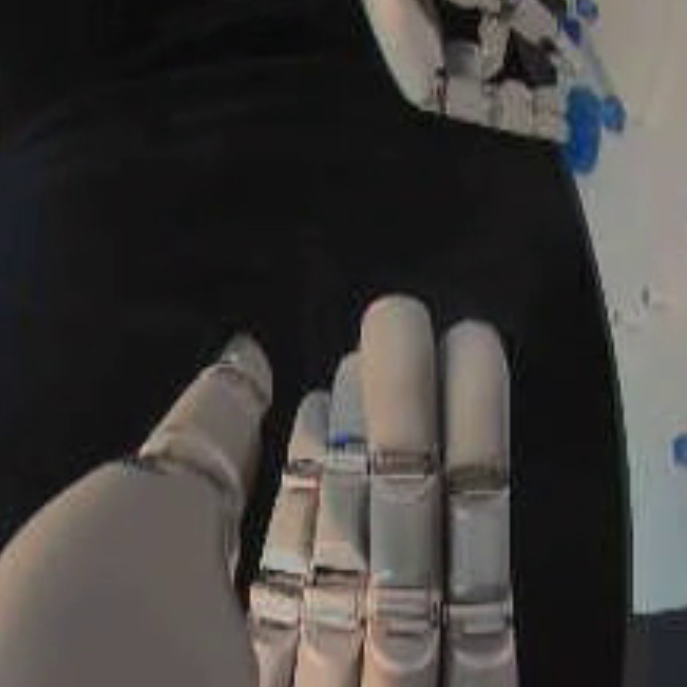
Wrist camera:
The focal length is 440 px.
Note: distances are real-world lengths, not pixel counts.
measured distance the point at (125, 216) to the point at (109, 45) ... 3 feet.
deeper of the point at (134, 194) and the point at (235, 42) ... The point at (235, 42).
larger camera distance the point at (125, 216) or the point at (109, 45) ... The point at (109, 45).
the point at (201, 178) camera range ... 4 feet.
